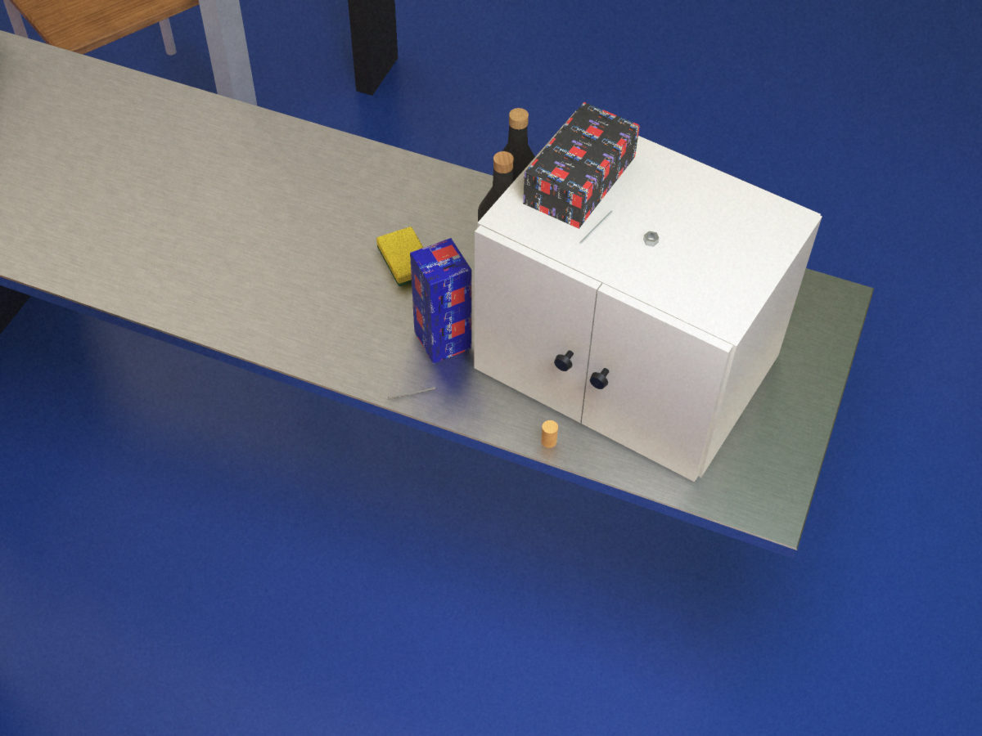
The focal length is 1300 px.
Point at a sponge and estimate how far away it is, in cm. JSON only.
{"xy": [398, 253], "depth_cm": 221.2}
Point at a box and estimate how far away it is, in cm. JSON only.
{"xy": [580, 164], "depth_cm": 182.4}
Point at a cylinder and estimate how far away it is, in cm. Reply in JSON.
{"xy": [549, 433], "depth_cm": 197.6}
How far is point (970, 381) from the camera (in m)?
2.98
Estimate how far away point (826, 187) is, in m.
3.34
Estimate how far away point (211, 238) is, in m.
2.26
